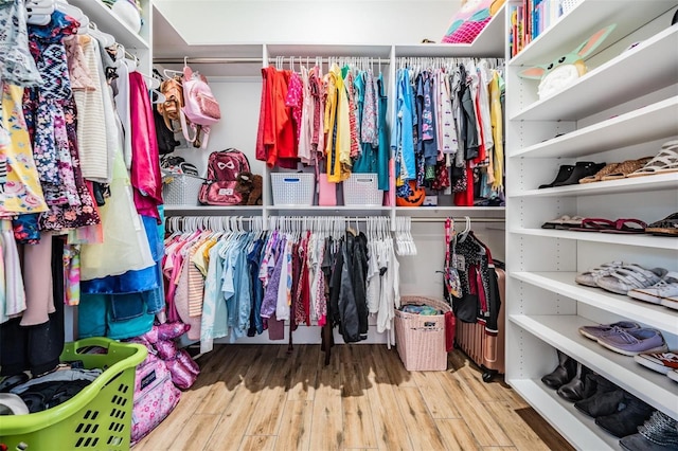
range to the stuffed animal at <565, 66>:
134cm
lens-to-backpack at <152, 395> distance:
140cm
camera-to-pair of shoes on shelf at <626, 338> distance:
126cm
max dimension of the pair of shoes on shelf at <626, 338>:
31cm
